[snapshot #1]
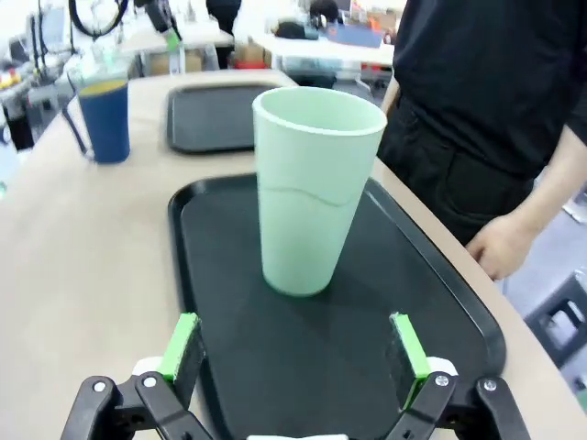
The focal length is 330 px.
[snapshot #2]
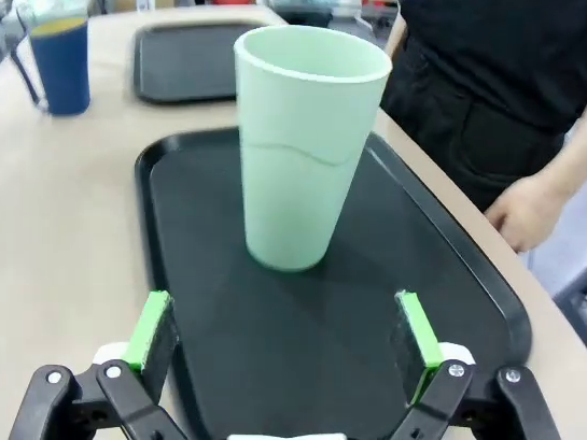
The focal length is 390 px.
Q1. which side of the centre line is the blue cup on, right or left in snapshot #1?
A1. left

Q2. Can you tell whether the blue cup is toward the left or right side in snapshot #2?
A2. left

